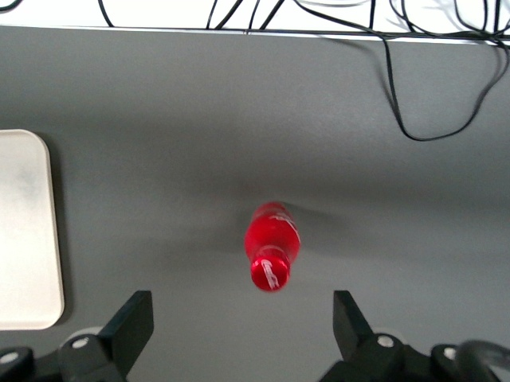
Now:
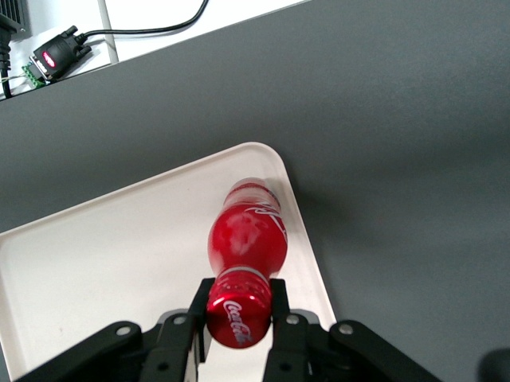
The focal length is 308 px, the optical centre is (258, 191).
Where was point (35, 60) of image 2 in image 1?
out of view
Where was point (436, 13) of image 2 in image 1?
[186, 79]
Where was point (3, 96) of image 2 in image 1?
out of view
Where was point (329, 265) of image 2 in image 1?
[67, 240]
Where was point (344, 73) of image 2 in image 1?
[110, 102]
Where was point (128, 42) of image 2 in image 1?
out of view
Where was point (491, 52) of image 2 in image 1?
[215, 122]
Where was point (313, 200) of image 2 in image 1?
[66, 191]
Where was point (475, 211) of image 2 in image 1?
[174, 231]
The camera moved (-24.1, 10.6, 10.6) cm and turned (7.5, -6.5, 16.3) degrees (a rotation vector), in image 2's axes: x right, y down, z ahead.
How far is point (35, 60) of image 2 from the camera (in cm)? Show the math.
Same point in image 1: out of view, so can't triangulate
Depth by eye: about 33.5 cm
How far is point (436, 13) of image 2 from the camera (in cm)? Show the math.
Same point in image 1: (186, 79)
Lens distortion: small
With the camera's turn undone = (186, 79) rotated by (-7.5, 6.5, -16.3) degrees = (202, 143)
Shift in x = 202 - 436 = -234 px
Pixels from centre = 202 - 258 = -56 px
Depth = (focal length * move right - pixels from centre * move ahead) / shift = (308 * (-24.1) - (-56) * 10.6) / (-234) = (-7422.8 - (-593.6)) / (-234) = -6829.2 / (-234) = 29.2 cm
